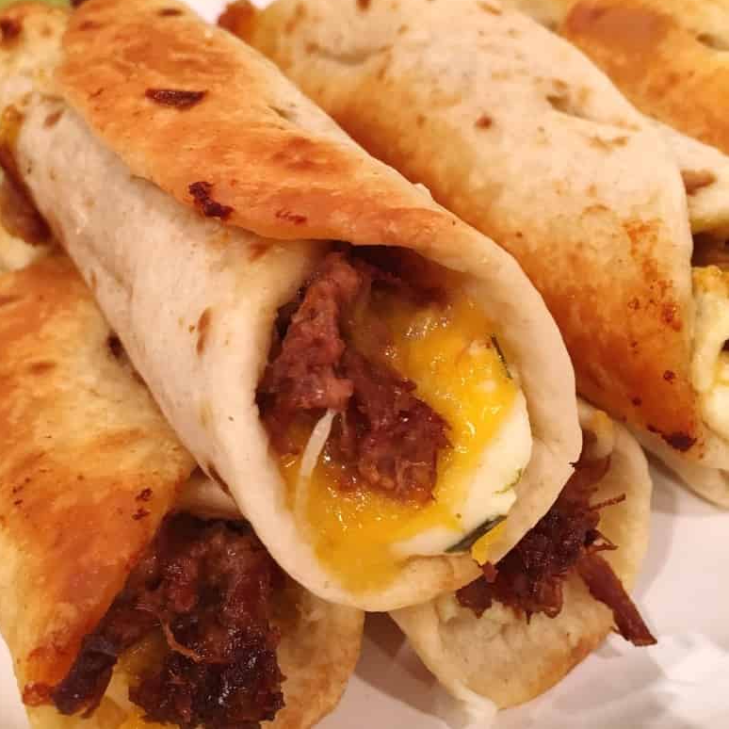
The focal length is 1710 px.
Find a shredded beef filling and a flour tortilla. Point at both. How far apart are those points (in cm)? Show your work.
Shredded beef filling: at (349, 386), depth ≈ 20.5 cm
Flour tortilla: at (248, 252), depth ≈ 21.6 cm
Difference across the image ≈ 2.0 cm
Depth difference = 21.6 - 20.5 = 1.1 cm
Straight-line distance = √(difference across the image² + depth difference²) = √(2.0² + 1.1²) = 2.3 cm
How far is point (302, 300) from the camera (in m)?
0.213
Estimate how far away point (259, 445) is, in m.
0.207
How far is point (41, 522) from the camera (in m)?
0.224
